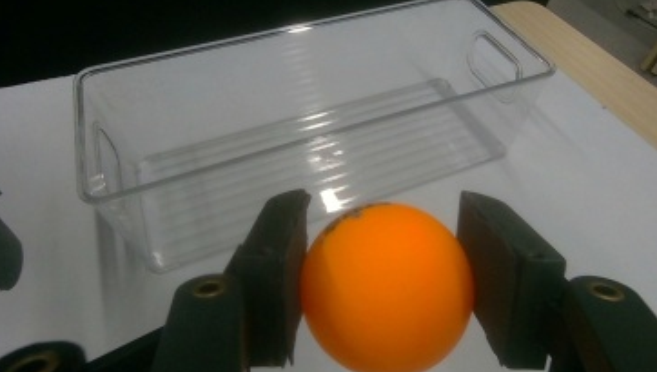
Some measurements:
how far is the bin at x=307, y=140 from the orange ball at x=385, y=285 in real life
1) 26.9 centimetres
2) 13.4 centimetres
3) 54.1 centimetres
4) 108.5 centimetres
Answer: 2
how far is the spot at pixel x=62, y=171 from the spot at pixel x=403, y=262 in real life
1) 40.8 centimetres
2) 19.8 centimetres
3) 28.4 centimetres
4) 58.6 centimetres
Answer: 3
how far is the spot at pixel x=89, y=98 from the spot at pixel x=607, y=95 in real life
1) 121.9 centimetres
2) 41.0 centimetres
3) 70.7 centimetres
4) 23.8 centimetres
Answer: 2
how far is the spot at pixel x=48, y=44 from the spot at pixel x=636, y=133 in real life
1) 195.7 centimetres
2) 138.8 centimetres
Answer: 2
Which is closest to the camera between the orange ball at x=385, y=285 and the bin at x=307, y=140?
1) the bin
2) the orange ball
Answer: 2
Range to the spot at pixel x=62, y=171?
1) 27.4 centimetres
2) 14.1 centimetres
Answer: 1
